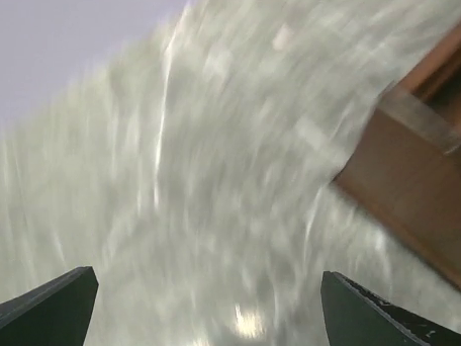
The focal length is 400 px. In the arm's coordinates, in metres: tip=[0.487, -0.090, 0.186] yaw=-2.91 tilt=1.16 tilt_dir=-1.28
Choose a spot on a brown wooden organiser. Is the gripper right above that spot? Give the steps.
Brown wooden organiser: pixel (448, 165)
Going straight down, the gripper lands at: (244, 312)
Gap right in the image ≈ 0.112 m
Gap up in the image ≈ 0.061 m
Image right, in the arm's axes = (cos(yaw), sin(yaw)) = (cos(-2.91), sin(-2.91)) = (-0.973, -0.230)
Image up, in the arm's axes = (-sin(yaw), cos(yaw)) = (0.230, -0.973)
Move = gap right · image right + gap up · image up = 0.112 · (-0.973, -0.230) + 0.061 · (0.230, -0.973) = (-0.095, -0.085) m
Target = tip + move = (0.487, -0.090) + (-0.095, -0.085) = (0.392, -0.175) m
Length of the move = √((-0.095)² + (-0.085)²) = 0.127 m
Lined up (within 0.02 m)? 0.127 ≥ 0.02, so no
